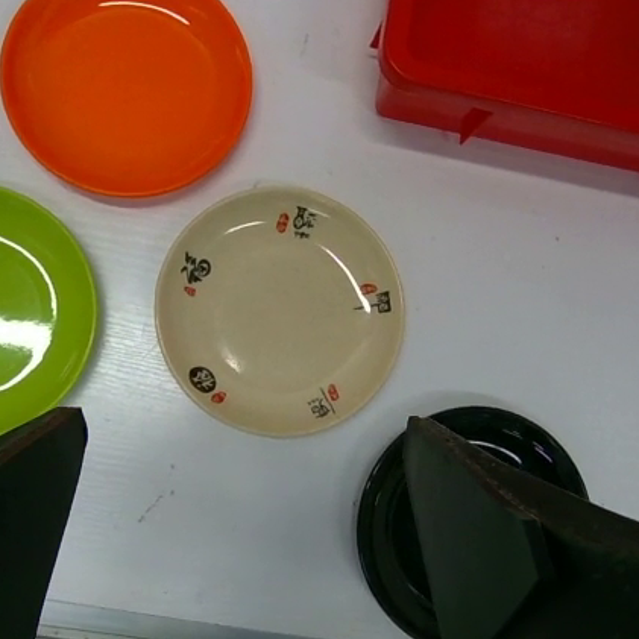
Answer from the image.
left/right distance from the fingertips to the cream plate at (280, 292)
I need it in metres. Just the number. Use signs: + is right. 0.014
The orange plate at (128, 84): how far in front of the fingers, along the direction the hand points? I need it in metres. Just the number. 0.280
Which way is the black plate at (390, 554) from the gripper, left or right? right
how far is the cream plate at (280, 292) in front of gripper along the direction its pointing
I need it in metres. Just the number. 0.185
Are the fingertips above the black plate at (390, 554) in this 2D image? yes
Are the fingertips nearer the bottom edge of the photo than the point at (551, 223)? yes
